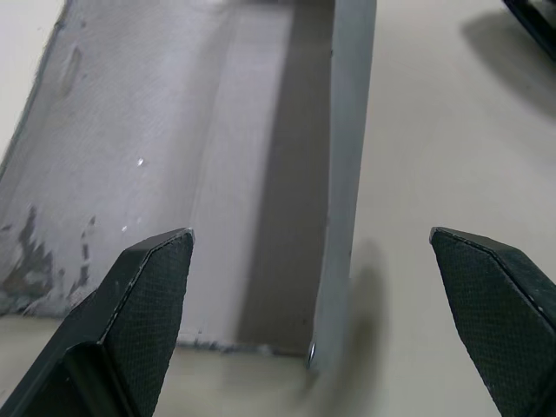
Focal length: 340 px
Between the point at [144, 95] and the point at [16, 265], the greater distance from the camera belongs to the point at [144, 95].
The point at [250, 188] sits 125 mm from the camera.
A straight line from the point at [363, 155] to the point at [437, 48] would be 60 mm long.
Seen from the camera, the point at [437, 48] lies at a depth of 140 mm.
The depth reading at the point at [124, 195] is 126 mm.
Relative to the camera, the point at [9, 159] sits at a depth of 132 mm.
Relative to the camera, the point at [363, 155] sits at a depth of 125 mm.
